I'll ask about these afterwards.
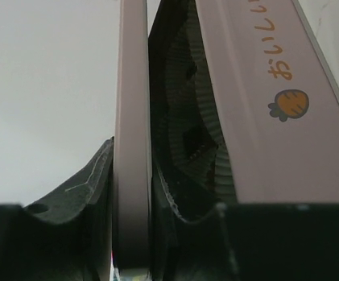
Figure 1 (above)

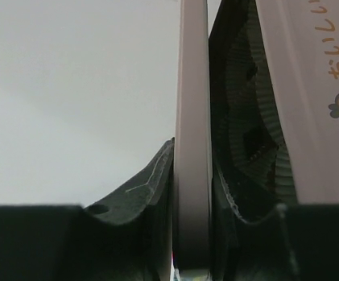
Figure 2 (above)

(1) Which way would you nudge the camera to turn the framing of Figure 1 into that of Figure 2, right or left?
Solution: Left
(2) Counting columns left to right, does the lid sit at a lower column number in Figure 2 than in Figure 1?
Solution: No
